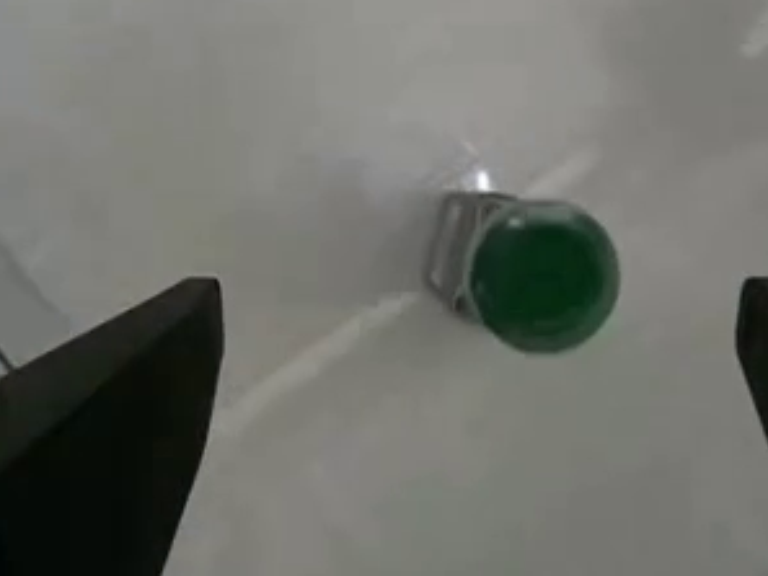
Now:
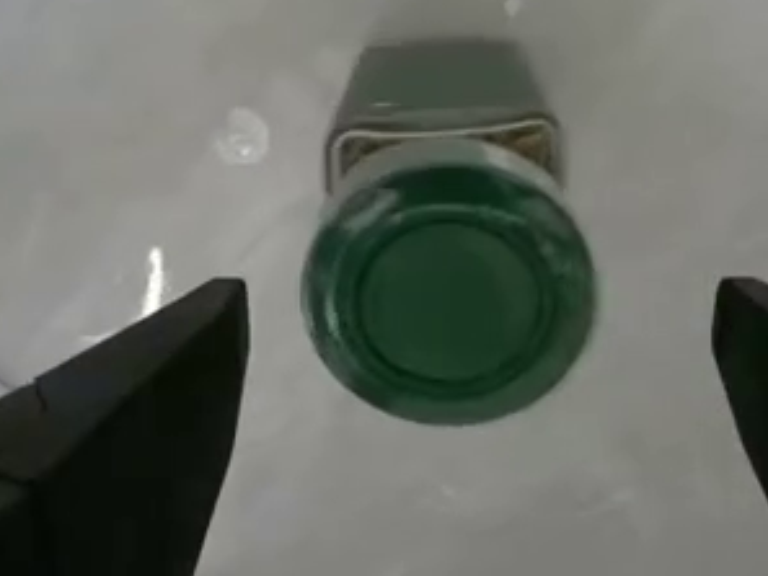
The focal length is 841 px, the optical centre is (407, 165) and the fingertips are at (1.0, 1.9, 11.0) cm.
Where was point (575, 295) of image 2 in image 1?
[609, 270]
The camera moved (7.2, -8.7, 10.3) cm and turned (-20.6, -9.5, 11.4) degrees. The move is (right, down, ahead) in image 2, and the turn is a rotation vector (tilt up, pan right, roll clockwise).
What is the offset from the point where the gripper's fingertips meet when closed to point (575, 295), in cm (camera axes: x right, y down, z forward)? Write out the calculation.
Match in image 1: (609, 270)
Lens distortion: small
Corrected for the turn = (609, 270) rotated by (20.6, 9.5, -11.4) degrees = (760, -100)
Parallax in y = -100 - 295 = -395 px
Pixels from centre = -100 - 165 = -265 px
Depth = (focal length · move down - pixels from centre · move ahead) / parallax = (841 · (-8.7) - (-265) · 10.3) / (-395) = (-7316.7 - (-2729.5)) / (-395) = -4587.2 / (-395) = 11.6 cm
Right of the camera = (x - centre x) · depth / focal length = (575 - 407) · 11.6 / 841 = 2.3 cm
Down from the camera = (y - centre y) · depth / focal length = (295 - 165) · 11.6 / 841 = 1.8 cm
From the fingertips = (right, down, depth) - fingertips = (2.3, 1.8, 11.6) - (1.0, 1.9, 11.0) = (1.3, -0.1, 0.6) cm
Would the fingertips close on that exact spot? maybe
